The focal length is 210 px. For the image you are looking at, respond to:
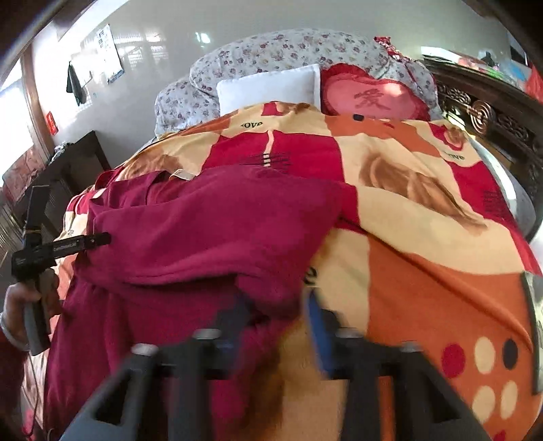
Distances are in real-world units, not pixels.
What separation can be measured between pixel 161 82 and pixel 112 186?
1.163 meters

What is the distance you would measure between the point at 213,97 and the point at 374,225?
877mm

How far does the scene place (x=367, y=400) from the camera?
0.145ft

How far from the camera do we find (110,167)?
1391 mm

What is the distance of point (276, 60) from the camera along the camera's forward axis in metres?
0.605

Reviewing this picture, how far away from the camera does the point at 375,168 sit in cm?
27.9

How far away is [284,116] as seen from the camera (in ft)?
1.336

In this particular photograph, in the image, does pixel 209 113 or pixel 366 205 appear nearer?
pixel 366 205

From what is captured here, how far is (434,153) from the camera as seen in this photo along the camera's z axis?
0.304 metres

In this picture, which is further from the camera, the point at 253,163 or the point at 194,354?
the point at 253,163

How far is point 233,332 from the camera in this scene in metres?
0.082

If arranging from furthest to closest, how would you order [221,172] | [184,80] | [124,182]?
[184,80]
[124,182]
[221,172]

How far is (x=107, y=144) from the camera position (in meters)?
1.216

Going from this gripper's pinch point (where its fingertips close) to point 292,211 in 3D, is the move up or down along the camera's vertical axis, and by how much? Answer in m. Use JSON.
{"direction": "up", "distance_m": 0.062}

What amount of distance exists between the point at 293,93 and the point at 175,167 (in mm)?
498

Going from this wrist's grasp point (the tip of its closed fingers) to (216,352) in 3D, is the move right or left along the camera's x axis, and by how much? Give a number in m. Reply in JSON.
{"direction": "left", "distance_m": 0.024}

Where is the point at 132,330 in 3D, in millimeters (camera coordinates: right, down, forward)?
(-140, 90, 162)

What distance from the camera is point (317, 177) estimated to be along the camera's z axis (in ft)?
0.959

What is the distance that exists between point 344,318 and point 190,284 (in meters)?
0.135

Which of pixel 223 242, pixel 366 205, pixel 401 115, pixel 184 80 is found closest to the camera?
pixel 223 242

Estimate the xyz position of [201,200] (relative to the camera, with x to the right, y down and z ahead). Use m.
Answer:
(-0.070, -0.040, 0.196)

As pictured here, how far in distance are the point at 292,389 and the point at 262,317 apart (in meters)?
0.061

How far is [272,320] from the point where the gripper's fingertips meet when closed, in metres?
0.025

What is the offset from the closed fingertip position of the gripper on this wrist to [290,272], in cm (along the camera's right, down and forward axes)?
(1.2, -1.3, 2.2)

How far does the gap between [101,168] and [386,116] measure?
210.4 centimetres

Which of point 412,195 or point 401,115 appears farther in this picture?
point 401,115

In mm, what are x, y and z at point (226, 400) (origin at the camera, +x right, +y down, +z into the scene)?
(-32, 110, 111)
